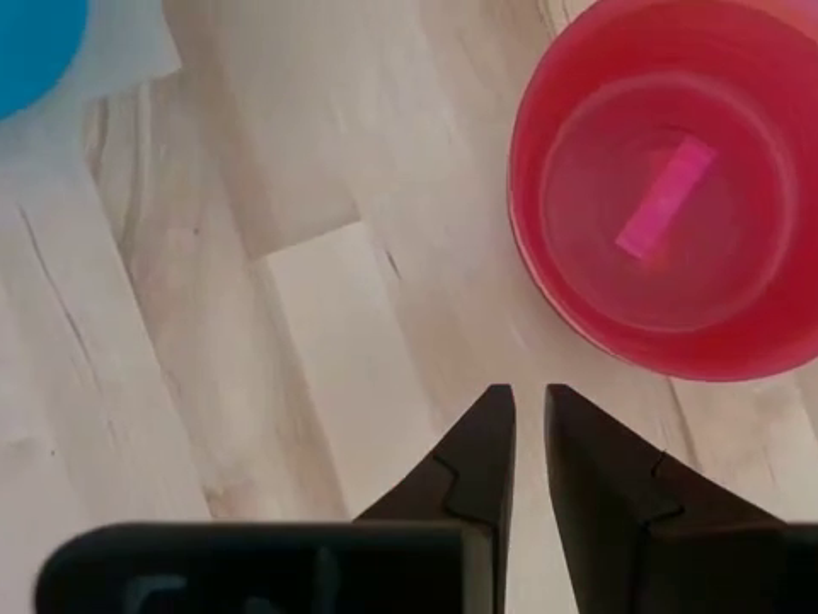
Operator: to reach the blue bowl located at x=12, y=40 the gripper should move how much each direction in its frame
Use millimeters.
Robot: Left 190 millimeters, up 79 millimeters, forward 135 millimeters
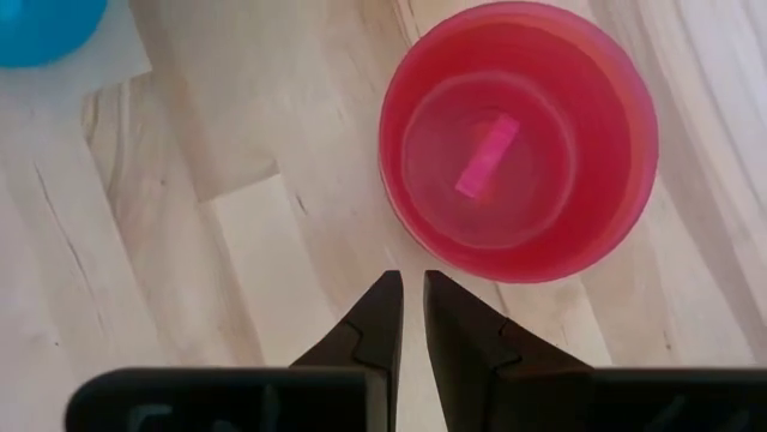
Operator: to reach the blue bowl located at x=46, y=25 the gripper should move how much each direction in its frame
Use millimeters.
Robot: Left 194 millimeters, up 81 millimeters, forward 138 millimeters
